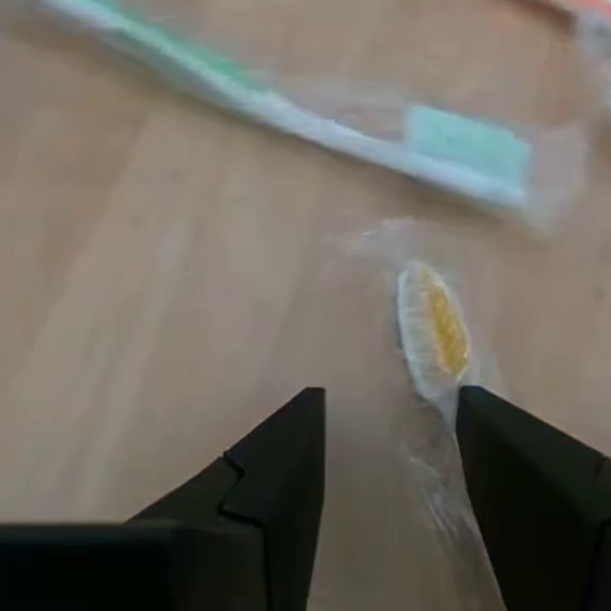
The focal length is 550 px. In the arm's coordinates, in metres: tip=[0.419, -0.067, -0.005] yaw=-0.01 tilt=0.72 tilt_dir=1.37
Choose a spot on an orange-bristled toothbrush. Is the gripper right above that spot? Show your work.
Orange-bristled toothbrush: at (436, 326)
Spot straight below the gripper: (390, 405)
Gap right in the image: about 0.009 m
Gap up in the image: about 0.016 m
Image right, in the arm's axes = (cos(yaw), sin(yaw)) = (cos(-0.01), sin(-0.01)) = (1.000, -0.010)
Image up, in the arm's axes = (-sin(yaw), cos(yaw)) = (0.010, 1.000)
Move = gap right * image right + gap up * image up = 0.009 * (1.000, -0.010) + 0.016 * (0.010, 1.000) = (0.009, 0.016) m
New position = tip + move = (0.419, -0.067) + (0.009, 0.016) = (0.428, -0.051) m
Length of the move = sqrt(0.009^2 + 0.016^2) = 0.018 m
Lined up (within 0.02 m)? 0.018 < 0.02, so yes
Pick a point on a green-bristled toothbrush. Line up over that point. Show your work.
Green-bristled toothbrush: at (468, 149)
Spot straight below the gripper: (390, 405)
Gap right in the image: about 0.018 m
Gap up in the image: about 0.058 m
Image right, in the arm's axes = (cos(yaw), sin(yaw)) = (cos(-0.01), sin(-0.01)) = (1.000, -0.010)
Image up, in the arm's axes = (-sin(yaw), cos(yaw)) = (0.010, 1.000)
Move = gap right * image right + gap up * image up = 0.018 * (1.000, -0.010) + 0.058 * (0.010, 1.000) = (0.019, 0.058) m
New position = tip + move = (0.419, -0.067) + (0.019, 0.058) = (0.438, -0.009) m
Length of the move = sqrt(0.019^2 + 0.058^2) = 0.061 m
Lined up to begin with (within 0.02 m)? 0.061 >= 0.02, so no
